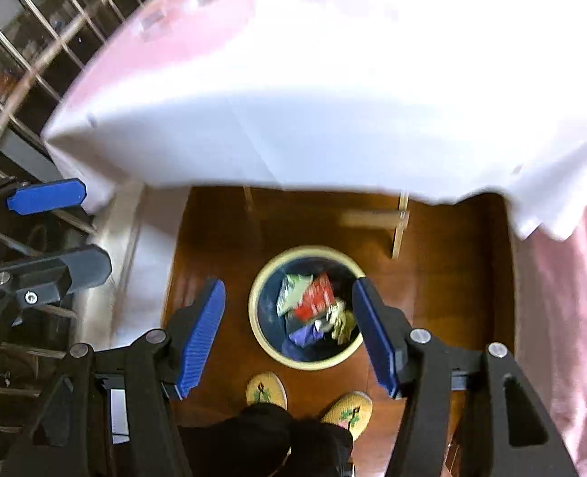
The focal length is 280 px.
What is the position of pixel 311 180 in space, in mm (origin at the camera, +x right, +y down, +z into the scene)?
(18, -59, 276)

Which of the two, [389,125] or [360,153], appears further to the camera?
[360,153]

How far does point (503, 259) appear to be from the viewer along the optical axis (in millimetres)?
483

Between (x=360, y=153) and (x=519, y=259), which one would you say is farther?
(x=519, y=259)

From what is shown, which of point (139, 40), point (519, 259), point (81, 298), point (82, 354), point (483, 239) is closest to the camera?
point (82, 354)

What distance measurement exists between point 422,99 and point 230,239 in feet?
2.573

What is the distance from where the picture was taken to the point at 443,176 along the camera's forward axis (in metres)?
0.226

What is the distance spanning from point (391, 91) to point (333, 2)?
14.1cm

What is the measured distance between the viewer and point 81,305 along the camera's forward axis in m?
0.548

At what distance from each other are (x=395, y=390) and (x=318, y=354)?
1.911 ft

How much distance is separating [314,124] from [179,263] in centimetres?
78.1

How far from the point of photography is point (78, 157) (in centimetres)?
29.9

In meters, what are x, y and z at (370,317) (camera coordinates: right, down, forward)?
(0.029, 0.030, 0.100)

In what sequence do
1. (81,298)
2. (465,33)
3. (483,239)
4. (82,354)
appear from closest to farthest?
(82,354) → (465,33) → (81,298) → (483,239)

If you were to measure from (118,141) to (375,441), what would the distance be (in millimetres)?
862

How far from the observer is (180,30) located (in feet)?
0.823

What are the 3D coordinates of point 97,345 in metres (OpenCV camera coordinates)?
(-0.478, 0.280, 0.525)

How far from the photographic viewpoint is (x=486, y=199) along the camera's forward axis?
0.586 meters

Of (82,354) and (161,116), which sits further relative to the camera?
(161,116)

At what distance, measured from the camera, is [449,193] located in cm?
25.0

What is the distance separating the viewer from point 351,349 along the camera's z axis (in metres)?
0.472

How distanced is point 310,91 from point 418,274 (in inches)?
26.81

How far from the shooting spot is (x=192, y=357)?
0.085 metres
